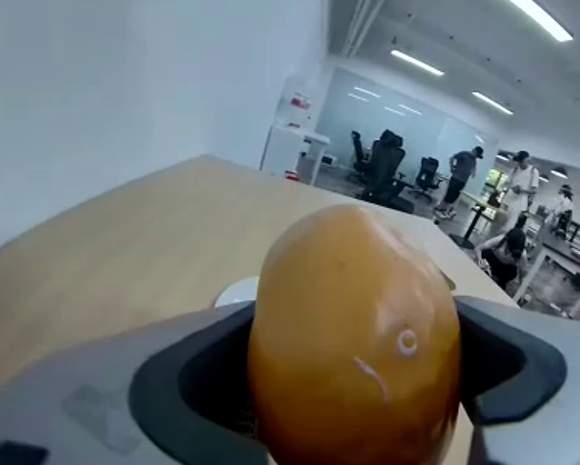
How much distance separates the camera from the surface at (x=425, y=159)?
403 centimeters

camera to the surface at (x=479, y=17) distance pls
175 centimeters

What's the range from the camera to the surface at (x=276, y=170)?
192 centimeters

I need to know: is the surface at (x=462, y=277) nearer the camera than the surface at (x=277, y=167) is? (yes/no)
Yes

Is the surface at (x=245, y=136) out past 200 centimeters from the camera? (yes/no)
No

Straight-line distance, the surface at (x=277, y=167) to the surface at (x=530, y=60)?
464 centimeters

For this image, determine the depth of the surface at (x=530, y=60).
187 centimeters

